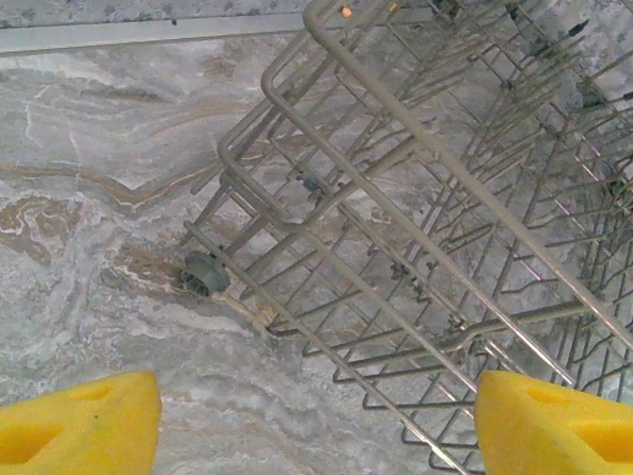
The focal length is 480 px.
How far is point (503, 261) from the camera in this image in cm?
51.6

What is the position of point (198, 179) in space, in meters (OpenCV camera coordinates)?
(-0.095, -0.047, 0.385)

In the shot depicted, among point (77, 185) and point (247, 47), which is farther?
point (247, 47)

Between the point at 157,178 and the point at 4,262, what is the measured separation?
0.12m

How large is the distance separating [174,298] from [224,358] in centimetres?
5.6

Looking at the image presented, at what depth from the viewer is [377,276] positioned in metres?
0.43

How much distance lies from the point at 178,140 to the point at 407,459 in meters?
0.32

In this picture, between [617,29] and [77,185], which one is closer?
[77,185]

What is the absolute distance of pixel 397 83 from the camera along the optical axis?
1.748 ft

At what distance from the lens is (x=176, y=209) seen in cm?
36.8

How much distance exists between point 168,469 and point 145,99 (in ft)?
0.90

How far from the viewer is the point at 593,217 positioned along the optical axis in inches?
24.27

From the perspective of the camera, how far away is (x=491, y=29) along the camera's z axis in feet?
2.18

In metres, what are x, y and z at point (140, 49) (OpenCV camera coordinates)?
(-0.150, -0.160, 0.399)

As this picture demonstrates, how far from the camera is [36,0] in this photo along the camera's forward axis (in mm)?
358

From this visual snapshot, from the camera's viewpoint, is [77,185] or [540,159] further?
[540,159]

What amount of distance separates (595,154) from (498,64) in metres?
0.19

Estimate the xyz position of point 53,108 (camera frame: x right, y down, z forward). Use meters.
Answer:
(-0.196, -0.096, 0.349)

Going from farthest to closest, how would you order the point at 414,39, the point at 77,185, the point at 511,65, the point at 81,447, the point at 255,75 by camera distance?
the point at 511,65
the point at 414,39
the point at 255,75
the point at 77,185
the point at 81,447

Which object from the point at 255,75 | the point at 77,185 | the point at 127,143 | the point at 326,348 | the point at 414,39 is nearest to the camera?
the point at 326,348

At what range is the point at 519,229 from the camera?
0.17m

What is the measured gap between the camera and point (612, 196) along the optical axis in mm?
639

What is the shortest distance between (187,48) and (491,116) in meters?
0.37
